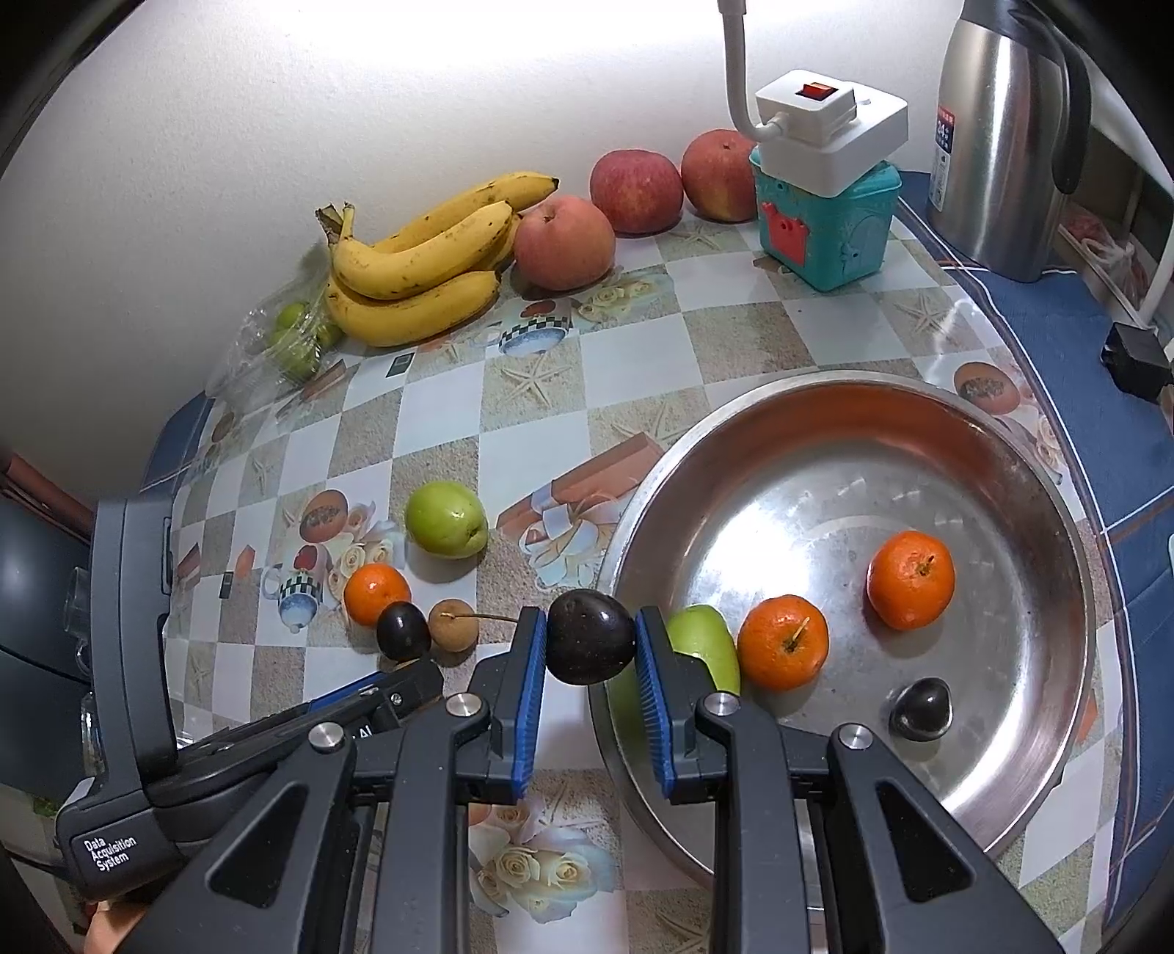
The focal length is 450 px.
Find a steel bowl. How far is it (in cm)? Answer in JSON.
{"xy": [784, 492], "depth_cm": 19.7}
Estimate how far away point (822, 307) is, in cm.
23.7
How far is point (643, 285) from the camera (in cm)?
28.3
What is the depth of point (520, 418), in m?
0.260
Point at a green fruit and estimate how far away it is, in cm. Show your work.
Location: (446, 521)
Opposite edges: (446, 481), (446, 557)
Size in pixels = 557 - 481 = 76 px
Real size ~ 3.8 cm
Depth = focal length * real size / size in pixels = 450 * 3.8 / 76 = 22.5 cm
